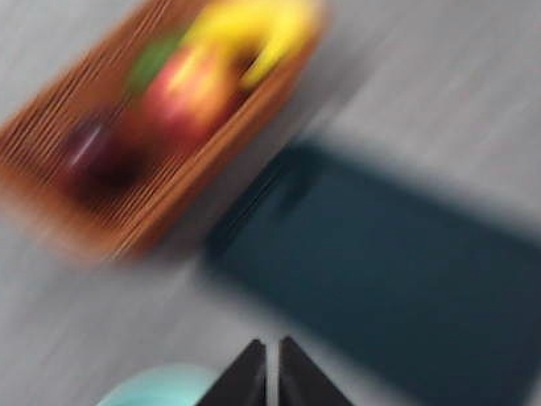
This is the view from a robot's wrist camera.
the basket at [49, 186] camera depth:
56 centimeters
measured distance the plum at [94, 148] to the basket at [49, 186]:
9 centimeters
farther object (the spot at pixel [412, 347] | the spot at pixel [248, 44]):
The spot at pixel [248, 44]
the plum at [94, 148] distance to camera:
50 centimeters
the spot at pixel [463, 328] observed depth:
42 centimeters
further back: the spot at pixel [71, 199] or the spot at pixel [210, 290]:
The spot at pixel [71, 199]
